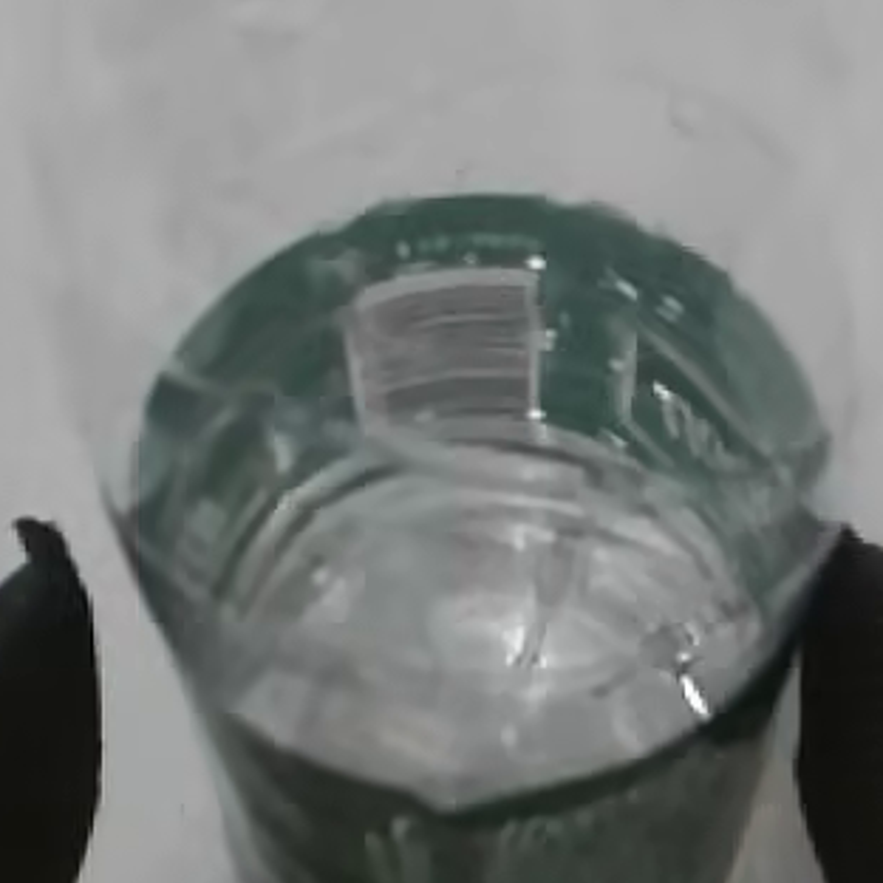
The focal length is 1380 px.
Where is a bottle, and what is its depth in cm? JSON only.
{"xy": [471, 86], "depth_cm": 28.9}
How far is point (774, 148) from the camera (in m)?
0.27
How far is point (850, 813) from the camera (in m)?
0.11
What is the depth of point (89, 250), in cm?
25.5
